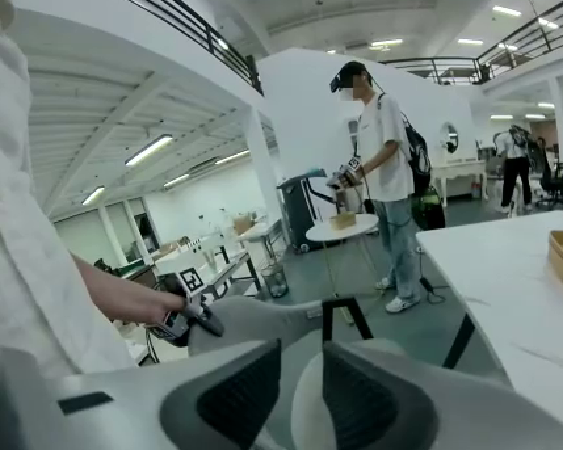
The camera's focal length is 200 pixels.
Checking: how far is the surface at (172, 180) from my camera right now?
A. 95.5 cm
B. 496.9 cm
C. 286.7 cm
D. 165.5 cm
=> B
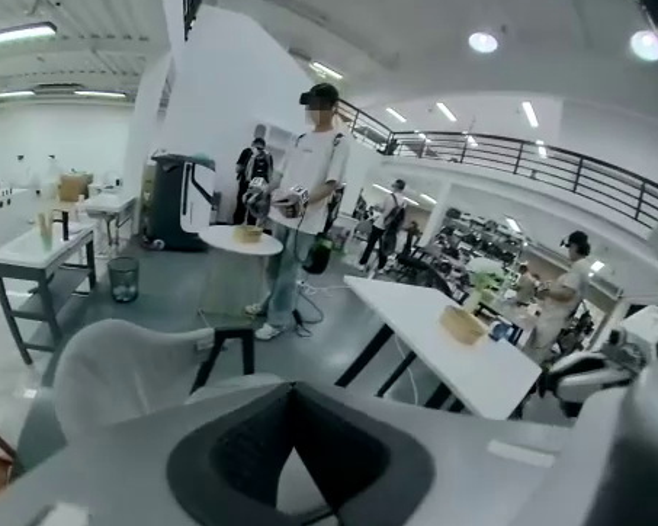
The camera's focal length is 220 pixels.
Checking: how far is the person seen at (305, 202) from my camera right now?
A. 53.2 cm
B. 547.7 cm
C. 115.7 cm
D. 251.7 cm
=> C
